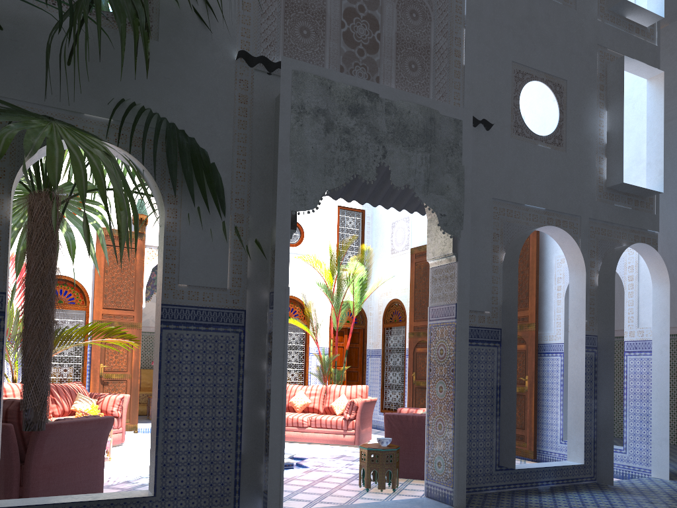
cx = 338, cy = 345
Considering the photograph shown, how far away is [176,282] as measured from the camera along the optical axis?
2.97 m

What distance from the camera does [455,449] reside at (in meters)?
3.41

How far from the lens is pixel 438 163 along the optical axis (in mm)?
3392

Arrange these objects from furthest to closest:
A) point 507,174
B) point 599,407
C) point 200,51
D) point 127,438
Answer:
point 127,438, point 599,407, point 507,174, point 200,51

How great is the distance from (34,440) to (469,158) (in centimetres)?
297

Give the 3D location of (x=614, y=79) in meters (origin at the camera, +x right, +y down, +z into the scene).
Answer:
(2.13, -2.05, 4.47)

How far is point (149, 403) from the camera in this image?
8459 mm

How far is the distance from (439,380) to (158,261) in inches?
70.1

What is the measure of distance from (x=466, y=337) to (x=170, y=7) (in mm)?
2397

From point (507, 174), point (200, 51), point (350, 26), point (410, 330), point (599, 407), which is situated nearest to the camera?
point (200, 51)

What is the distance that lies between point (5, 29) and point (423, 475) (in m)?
3.84

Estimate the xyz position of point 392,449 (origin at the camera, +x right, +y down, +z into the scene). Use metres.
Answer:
(0.39, 0.76, 4.22)

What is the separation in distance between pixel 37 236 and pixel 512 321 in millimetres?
2887

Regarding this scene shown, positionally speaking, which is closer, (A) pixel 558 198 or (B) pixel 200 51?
(B) pixel 200 51

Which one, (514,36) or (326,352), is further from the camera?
(326,352)

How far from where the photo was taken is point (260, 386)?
10.4ft

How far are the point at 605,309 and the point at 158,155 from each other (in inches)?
131

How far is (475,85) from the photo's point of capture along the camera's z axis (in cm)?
390

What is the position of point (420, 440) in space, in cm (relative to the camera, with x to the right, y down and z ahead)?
(65, 76, 461)

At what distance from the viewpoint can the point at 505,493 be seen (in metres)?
3.88

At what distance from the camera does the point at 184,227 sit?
2.99m

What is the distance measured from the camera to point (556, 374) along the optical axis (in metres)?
5.65

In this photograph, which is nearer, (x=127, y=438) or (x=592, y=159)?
(x=592, y=159)
